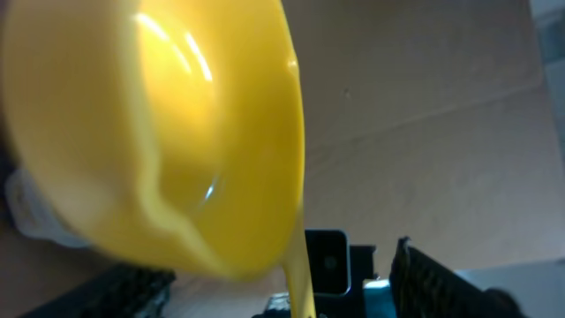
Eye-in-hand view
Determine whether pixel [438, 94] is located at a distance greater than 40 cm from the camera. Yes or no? Yes
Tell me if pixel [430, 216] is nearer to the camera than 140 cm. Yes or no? Yes
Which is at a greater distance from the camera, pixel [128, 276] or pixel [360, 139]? Pixel [360, 139]
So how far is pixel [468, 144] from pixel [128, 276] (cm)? 77.6 cm
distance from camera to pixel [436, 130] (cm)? 69.1 cm
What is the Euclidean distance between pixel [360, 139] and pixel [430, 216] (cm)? 26.7 cm
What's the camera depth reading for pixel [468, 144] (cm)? 68.0 cm
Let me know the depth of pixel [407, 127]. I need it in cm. 70.6 cm
